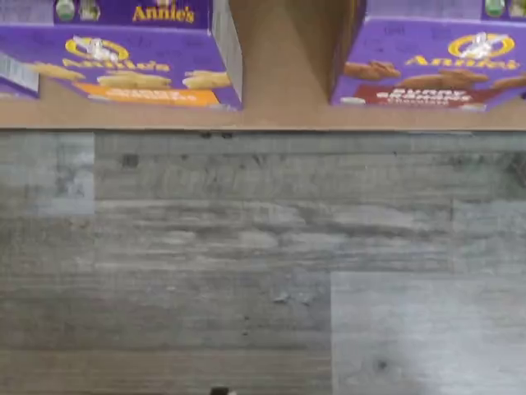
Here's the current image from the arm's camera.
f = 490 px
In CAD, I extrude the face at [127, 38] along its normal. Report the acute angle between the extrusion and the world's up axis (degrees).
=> about 88°
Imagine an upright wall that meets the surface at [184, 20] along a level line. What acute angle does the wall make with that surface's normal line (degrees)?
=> about 5°
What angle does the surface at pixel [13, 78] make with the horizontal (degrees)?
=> about 89°
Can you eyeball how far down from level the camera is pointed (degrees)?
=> about 87°
